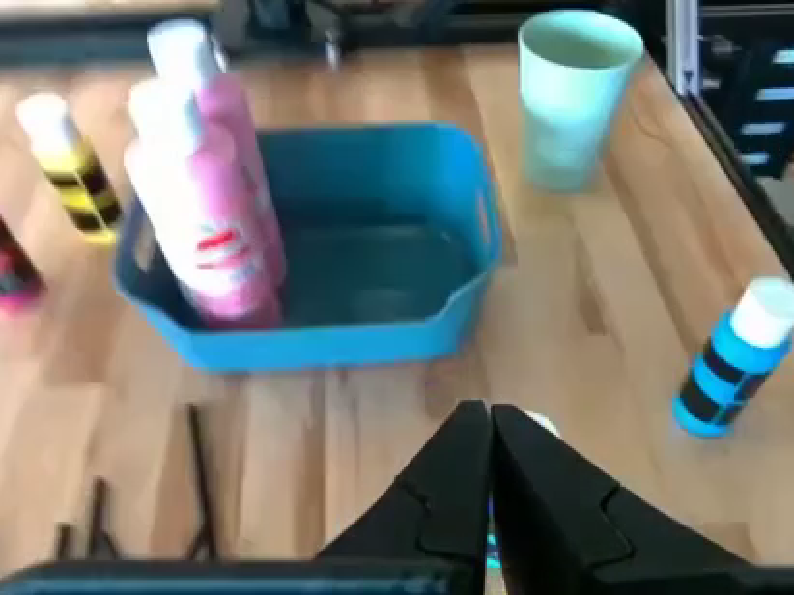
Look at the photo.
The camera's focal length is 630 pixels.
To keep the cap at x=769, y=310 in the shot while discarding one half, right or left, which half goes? left
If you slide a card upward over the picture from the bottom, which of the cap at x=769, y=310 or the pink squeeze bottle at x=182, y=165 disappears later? the pink squeeze bottle
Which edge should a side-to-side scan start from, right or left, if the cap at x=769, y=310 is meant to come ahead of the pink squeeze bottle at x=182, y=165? right
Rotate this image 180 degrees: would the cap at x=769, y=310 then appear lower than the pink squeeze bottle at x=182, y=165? no
